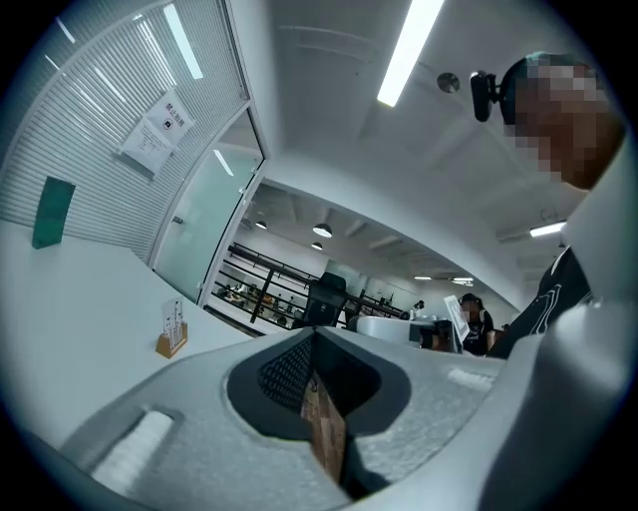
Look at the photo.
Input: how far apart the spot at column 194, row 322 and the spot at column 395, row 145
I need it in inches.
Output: 134 inches
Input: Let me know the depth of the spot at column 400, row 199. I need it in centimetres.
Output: 228 centimetres
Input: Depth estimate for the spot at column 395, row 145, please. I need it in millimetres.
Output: 2213 millimetres
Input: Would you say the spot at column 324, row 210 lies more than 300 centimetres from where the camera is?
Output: Yes
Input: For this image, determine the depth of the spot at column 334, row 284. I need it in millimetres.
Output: 1884 millimetres
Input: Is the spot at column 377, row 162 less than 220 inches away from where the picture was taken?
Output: Yes
